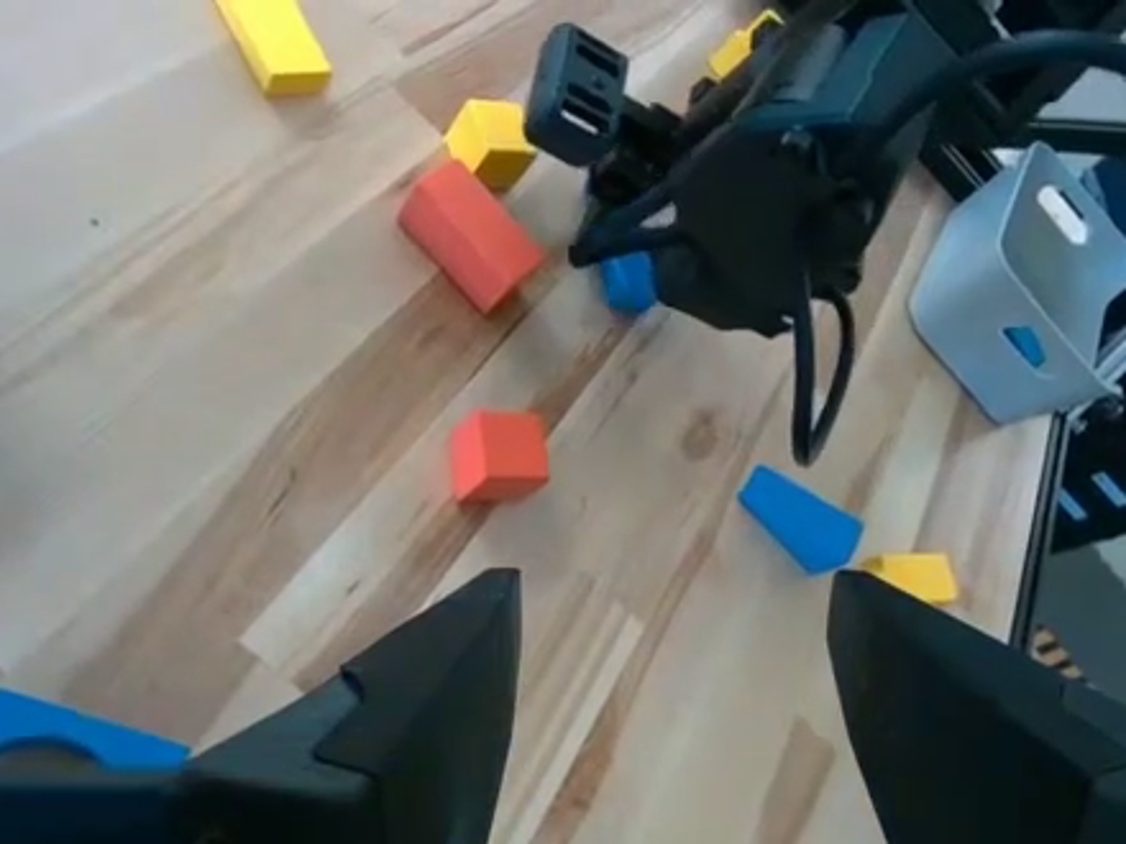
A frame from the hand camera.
The red-orange block @ (x=459, y=221) is approximately 4.0 centimeters in width.
The longest side of the red-orange block @ (x=459, y=221) is approximately 6.1 centimeters.
Of the small yellow block @ (x=919, y=566) and the red-orange block @ (x=459, y=221), the lower depth value goes to the red-orange block.
